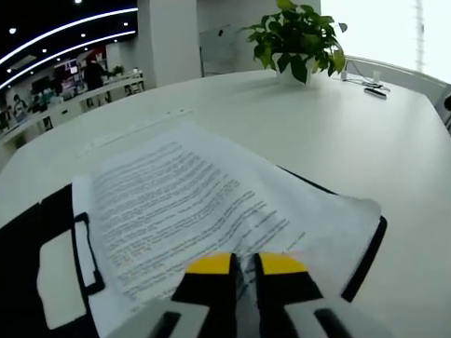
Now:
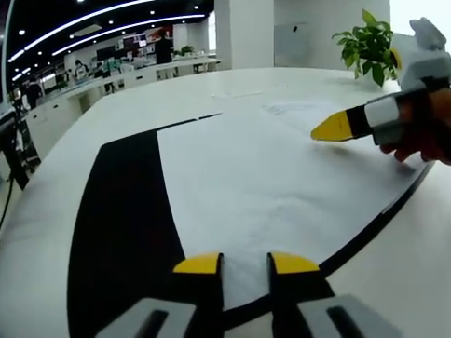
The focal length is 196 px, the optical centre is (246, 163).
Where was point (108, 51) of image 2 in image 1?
[43, 82]
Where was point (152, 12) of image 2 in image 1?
[83, 35]
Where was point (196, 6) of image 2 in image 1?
[125, 23]
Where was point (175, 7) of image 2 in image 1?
[106, 27]
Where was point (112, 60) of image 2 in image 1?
[48, 91]
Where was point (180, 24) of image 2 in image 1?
[113, 43]
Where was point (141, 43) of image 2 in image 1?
[72, 70]
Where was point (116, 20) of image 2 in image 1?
[49, 48]
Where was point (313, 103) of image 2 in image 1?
[167, 147]
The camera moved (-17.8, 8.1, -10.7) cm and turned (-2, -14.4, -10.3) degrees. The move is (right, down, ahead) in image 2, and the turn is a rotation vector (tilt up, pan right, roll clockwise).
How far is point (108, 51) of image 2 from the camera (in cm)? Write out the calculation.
Same point in image 1: (43, 82)
Lens distortion: too large to triangulate
Depth by eye ≈ 371.9 cm
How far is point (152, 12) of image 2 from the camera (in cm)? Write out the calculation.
Same point in image 1: (83, 35)
Lens distortion: too large to triangulate
Depth by eye ≈ 427.9 cm
